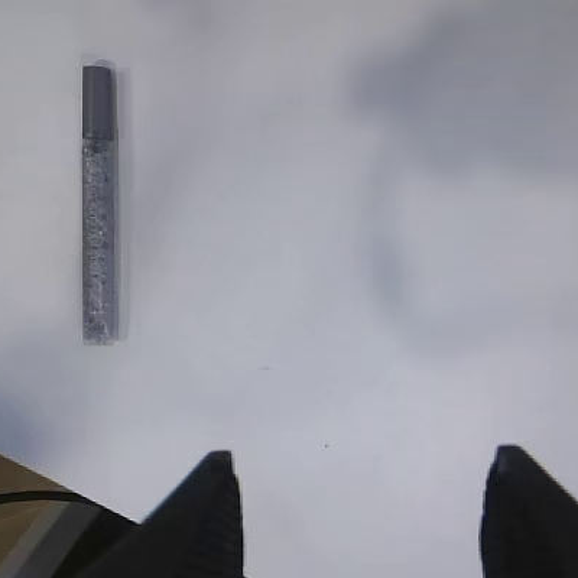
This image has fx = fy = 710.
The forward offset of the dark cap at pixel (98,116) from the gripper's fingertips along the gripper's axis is 9.7 inches.
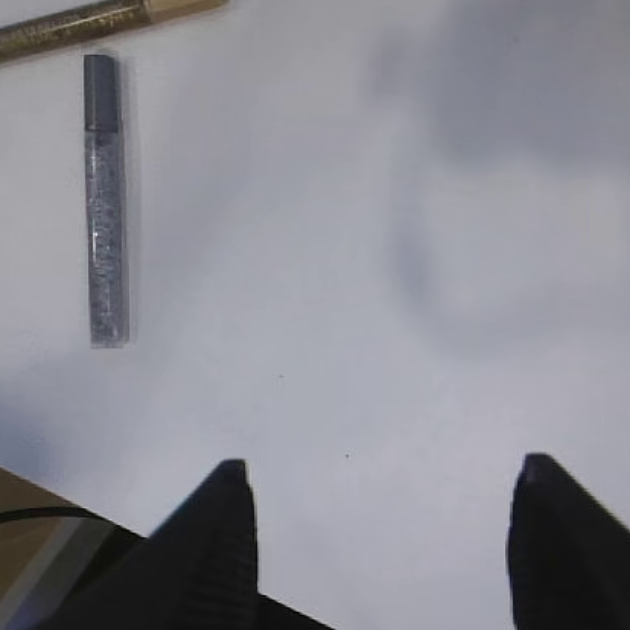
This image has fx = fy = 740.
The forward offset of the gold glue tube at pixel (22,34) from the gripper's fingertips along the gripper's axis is 10.3 inches.
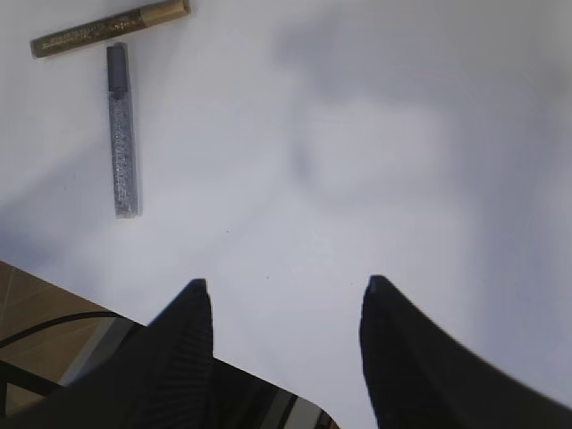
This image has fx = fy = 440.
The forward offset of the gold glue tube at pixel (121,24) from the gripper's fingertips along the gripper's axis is 10.0 inches.
